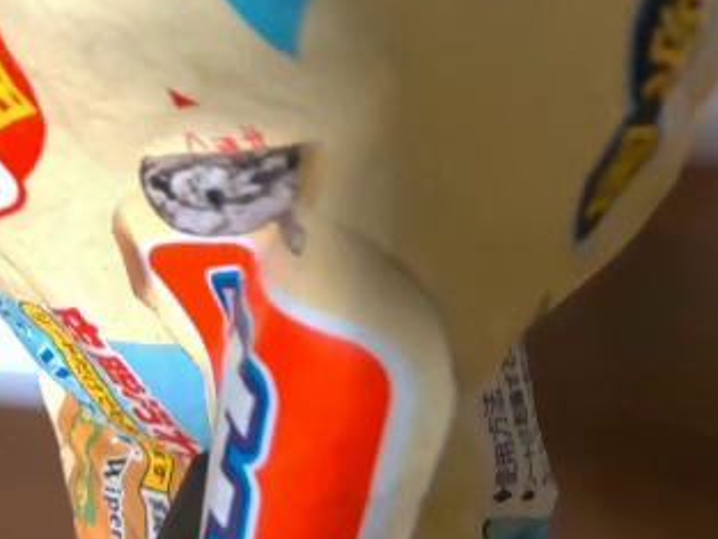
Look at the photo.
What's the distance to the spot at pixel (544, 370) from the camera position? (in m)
roughly 0.336 meters
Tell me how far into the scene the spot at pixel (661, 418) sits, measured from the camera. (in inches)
roughly 12.7 inches
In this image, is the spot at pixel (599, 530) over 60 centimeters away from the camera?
nope
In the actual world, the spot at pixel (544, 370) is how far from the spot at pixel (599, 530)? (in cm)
roughly 6.6 centimeters
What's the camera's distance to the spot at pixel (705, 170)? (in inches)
roughly 14.6 inches
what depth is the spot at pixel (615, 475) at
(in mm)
roughly 313 millimeters
